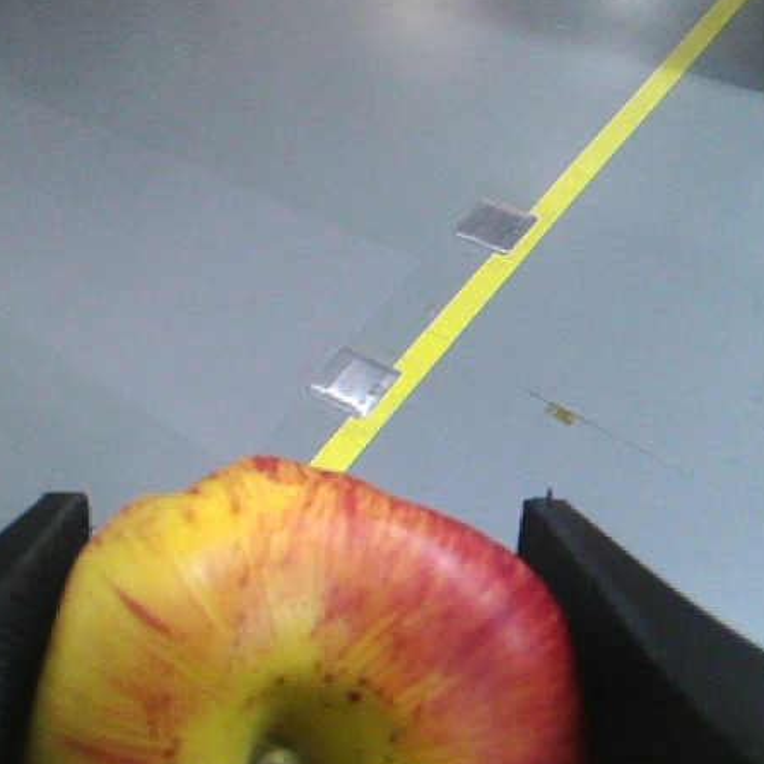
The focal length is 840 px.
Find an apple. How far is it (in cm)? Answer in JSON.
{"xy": [282, 621], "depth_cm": 9.5}
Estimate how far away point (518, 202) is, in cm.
164.3
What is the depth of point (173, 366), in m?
1.494
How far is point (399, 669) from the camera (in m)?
0.094
